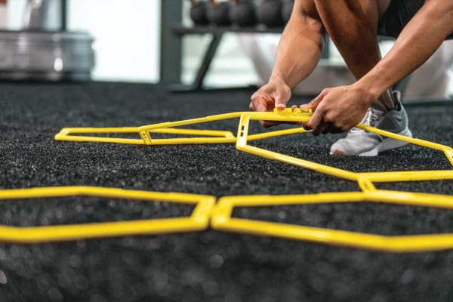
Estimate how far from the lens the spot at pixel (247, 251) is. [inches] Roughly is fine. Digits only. 59
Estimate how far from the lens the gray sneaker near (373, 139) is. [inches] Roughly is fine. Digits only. 90
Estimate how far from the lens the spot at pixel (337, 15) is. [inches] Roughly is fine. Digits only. 87
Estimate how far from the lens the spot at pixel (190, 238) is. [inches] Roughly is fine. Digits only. 61
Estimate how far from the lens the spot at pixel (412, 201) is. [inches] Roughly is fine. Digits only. 67
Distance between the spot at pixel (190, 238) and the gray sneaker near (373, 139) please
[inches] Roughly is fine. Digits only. 34
